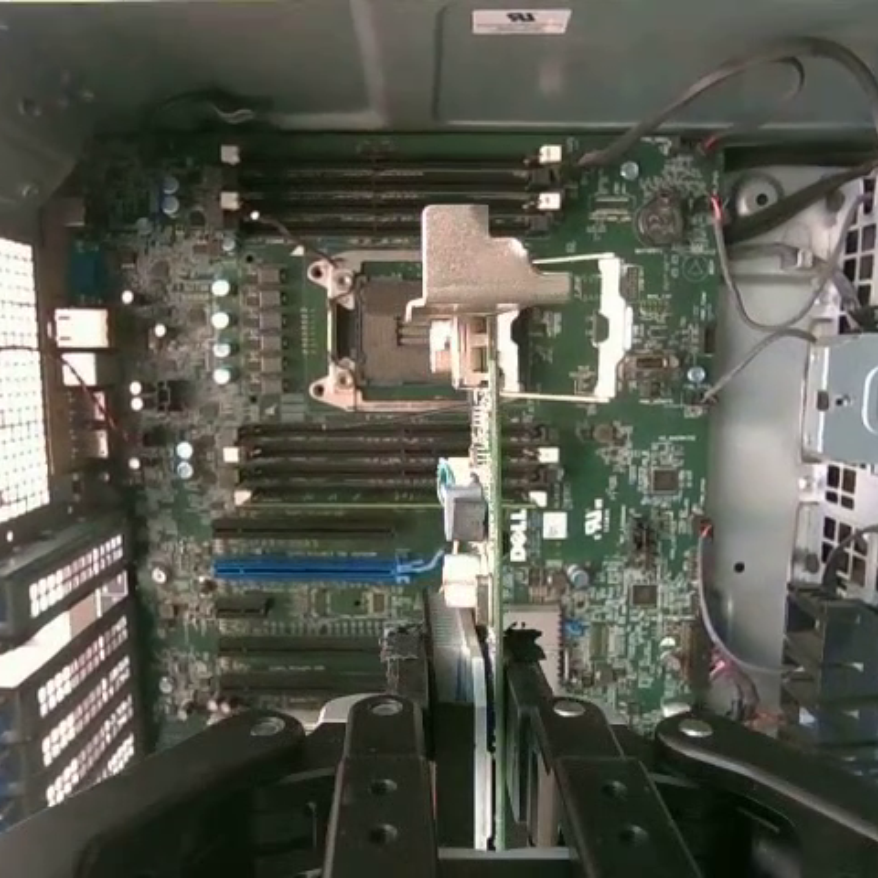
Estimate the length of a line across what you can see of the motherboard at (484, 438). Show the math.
True span ≈ 28.1 cm
Edge pixels: (127, 438), (705, 438)
Span in pixels = 705 - 127 = 578 px
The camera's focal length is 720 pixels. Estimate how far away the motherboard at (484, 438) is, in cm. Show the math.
Distance from the camera = focal length × true span / span in pixels = 720 × 28.1 / 578 = 35.0 cm
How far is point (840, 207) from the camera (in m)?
0.350
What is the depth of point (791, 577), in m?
0.376
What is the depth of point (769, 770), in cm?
9.1
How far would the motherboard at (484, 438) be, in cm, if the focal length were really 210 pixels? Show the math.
Distance from the camera = focal length × true span / span in pixels = 210 × 28.1 / 578 = 10.2 cm
